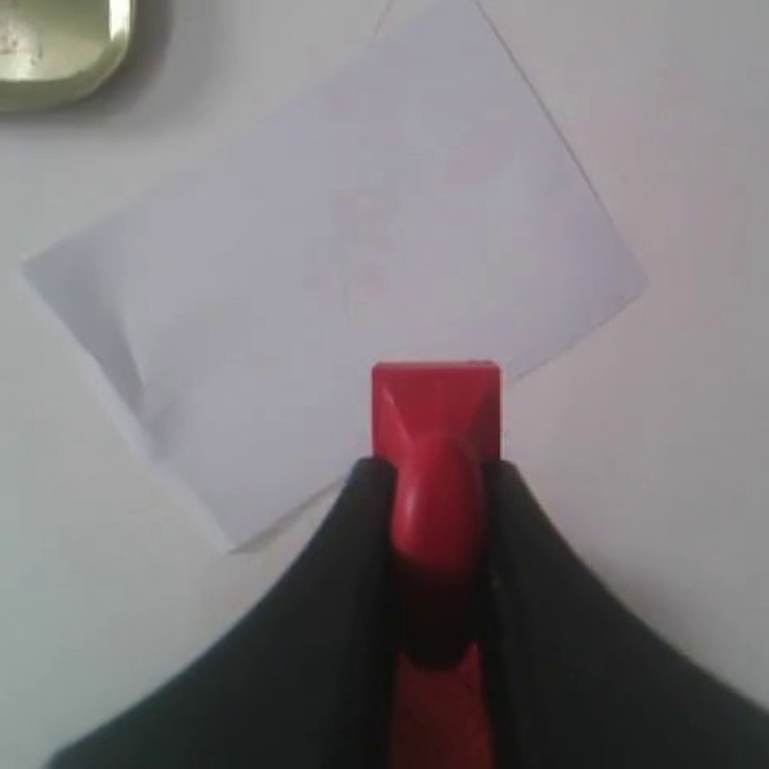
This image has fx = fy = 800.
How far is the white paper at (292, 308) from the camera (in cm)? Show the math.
Physical span ≈ 15.5 cm
Opposite edges: (121, 416), (560, 141)
Apparent span = √((560 - 121)² + (416 - 141)²) = 518 px
Distance from the camera = focal length × physical span / apparent span = 800 × 15.5 / 518 = 23.9 cm
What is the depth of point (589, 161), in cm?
24.6
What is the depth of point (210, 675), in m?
0.069
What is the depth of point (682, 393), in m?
0.249
